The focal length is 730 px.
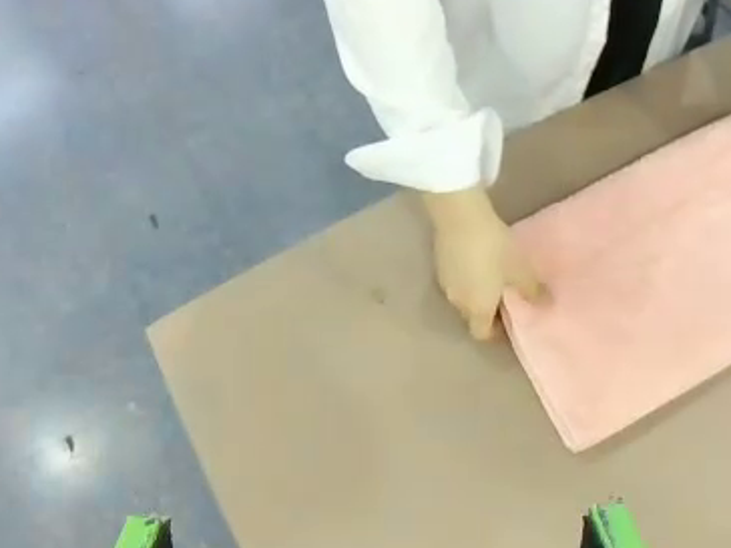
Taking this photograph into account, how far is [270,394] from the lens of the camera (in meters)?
0.777

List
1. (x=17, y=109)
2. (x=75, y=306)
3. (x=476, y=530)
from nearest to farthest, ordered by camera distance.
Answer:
1. (x=476, y=530)
2. (x=75, y=306)
3. (x=17, y=109)

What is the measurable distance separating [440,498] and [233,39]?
5.652 ft

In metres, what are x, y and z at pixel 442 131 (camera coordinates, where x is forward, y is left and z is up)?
(0.630, -0.067, 0.126)

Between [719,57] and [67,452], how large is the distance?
165.4 centimetres

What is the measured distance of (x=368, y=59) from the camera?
0.615 metres

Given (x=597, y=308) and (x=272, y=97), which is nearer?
(x=597, y=308)

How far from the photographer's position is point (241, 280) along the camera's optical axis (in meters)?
0.827

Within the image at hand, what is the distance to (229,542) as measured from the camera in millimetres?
1582

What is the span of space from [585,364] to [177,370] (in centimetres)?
44.6

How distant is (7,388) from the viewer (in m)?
1.777

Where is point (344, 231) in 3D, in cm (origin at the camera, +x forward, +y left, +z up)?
(83.3, 2.4, 4.8)

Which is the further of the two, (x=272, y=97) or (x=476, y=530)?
(x=272, y=97)

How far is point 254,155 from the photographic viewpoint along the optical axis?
1.924 meters

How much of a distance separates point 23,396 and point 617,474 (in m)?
1.582

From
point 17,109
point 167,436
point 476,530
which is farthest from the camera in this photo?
point 17,109

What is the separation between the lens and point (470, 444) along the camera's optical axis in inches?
28.82

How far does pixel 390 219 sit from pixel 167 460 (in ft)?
3.599

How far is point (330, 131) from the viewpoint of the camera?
1.922 meters

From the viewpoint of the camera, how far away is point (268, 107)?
1.976 meters

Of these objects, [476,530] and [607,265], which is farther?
[607,265]

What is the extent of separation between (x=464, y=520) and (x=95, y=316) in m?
1.380

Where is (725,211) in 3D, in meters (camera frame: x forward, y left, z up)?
(0.764, -0.411, 0.077)
